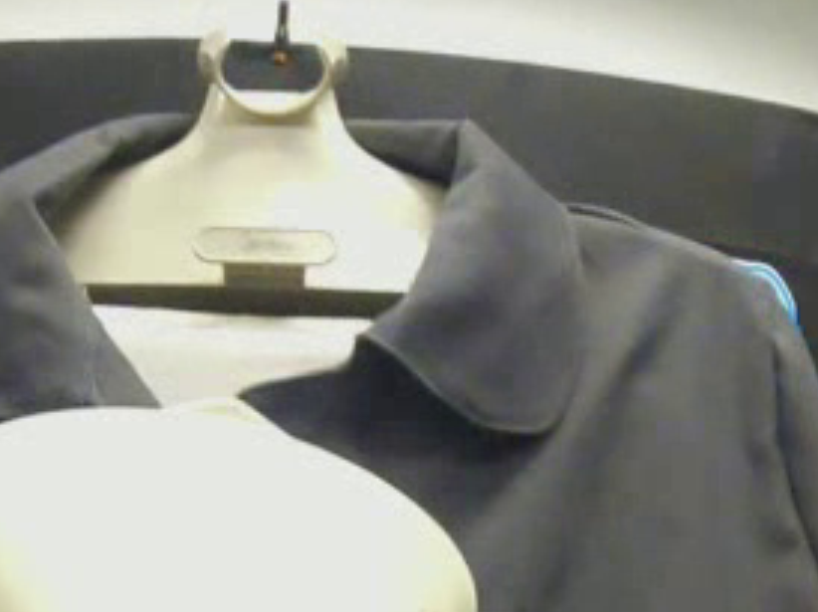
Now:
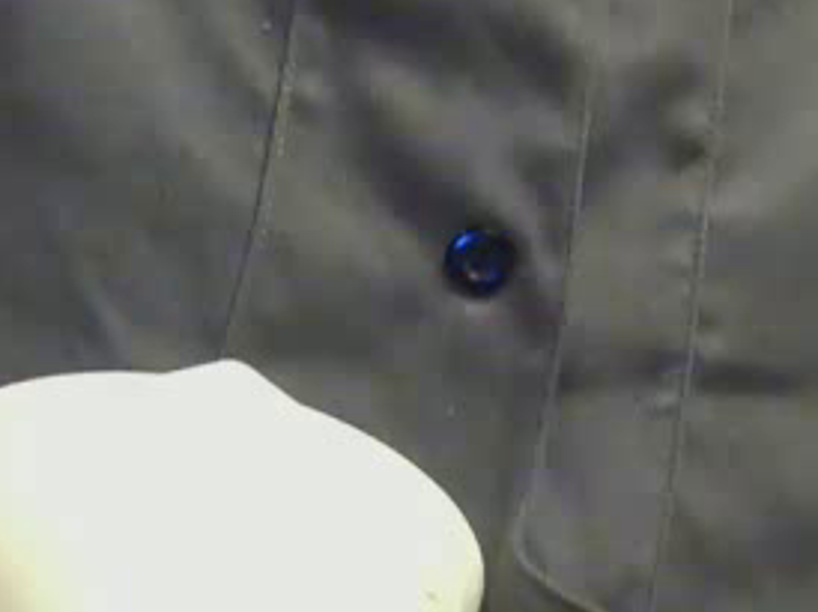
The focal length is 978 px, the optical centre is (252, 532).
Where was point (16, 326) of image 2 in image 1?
out of view
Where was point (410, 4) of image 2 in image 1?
out of view
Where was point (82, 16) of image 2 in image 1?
out of view
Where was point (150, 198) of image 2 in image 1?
out of view
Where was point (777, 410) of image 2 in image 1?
out of view
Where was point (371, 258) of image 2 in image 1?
out of view
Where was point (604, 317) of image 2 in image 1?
out of view
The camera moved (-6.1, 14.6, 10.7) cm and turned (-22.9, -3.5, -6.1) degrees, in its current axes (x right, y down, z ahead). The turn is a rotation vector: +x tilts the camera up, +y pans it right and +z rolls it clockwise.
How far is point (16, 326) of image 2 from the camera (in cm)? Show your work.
In image 1: out of view, so can't triangulate
Depth ~ 20.2 cm
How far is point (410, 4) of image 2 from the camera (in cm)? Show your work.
In image 1: out of view, so can't triangulate
Depth ~ 19.1 cm
